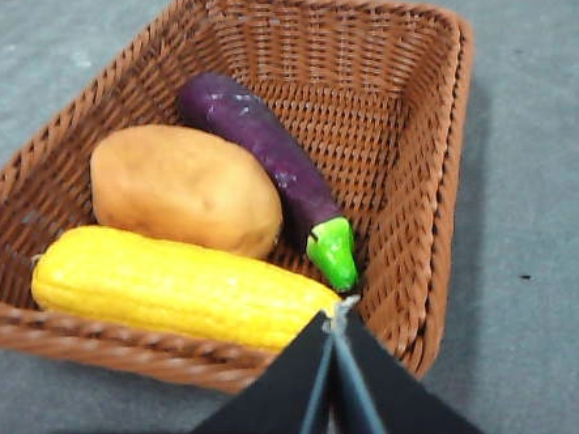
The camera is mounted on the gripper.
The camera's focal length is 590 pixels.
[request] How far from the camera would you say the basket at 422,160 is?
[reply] 11.1 inches, roughly.
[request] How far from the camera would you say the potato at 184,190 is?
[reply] 9.8 inches, roughly.
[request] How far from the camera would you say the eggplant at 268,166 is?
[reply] 11.3 inches, roughly.
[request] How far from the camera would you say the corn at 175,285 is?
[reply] 9.1 inches, roughly.
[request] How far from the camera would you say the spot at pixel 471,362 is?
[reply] 10.2 inches, roughly.
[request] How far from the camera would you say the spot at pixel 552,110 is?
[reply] 15.6 inches, roughly.
